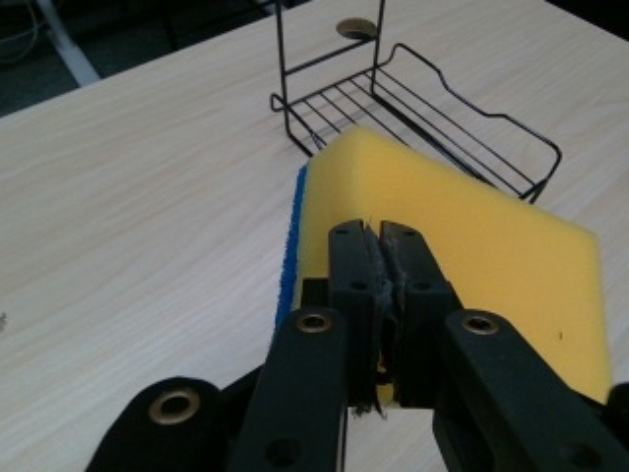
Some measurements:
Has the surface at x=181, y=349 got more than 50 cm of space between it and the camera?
No
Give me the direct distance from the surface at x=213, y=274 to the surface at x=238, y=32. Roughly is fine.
It's about 33 cm.
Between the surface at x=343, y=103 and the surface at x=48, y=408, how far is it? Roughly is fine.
Straight line: 35 cm.
